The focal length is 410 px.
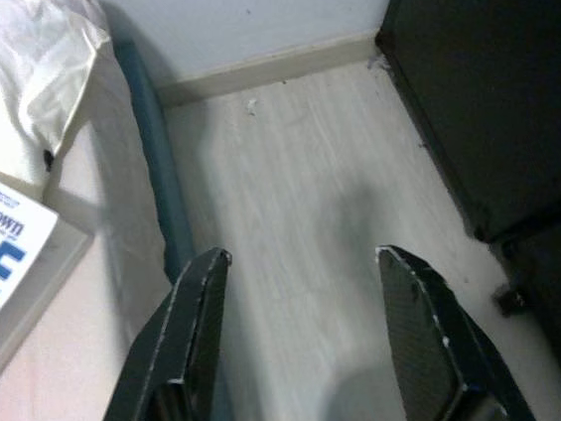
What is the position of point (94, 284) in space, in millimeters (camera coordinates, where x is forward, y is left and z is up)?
(352, 164, -65)

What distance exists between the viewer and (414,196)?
809 mm

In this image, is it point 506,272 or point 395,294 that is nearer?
point 395,294

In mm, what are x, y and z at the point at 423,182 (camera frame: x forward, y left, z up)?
(821, -289, 57)

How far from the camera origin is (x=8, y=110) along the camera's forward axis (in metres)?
0.350

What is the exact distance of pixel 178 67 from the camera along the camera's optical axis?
31.45 inches

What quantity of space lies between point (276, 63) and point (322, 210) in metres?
0.328

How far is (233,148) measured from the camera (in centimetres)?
85.0

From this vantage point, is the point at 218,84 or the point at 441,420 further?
the point at 218,84

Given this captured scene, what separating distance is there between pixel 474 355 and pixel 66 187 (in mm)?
383

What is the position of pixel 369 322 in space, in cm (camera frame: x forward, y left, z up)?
(71.6, -15.9, -19.9)

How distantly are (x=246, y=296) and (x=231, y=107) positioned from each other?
0.410 m

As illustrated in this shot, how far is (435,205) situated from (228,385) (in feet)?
1.693

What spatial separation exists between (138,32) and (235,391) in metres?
0.637

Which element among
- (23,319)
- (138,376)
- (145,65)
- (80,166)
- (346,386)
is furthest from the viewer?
(145,65)

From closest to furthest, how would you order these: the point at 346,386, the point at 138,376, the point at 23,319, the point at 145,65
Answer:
the point at 138,376
the point at 23,319
the point at 346,386
the point at 145,65

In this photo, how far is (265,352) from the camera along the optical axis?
0.698 metres

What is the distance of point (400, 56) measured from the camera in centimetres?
79.1

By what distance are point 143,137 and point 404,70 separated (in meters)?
0.515

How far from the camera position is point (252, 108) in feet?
2.894

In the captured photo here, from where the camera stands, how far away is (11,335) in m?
0.313

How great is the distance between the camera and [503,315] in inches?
27.82

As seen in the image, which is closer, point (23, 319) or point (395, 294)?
point (395, 294)
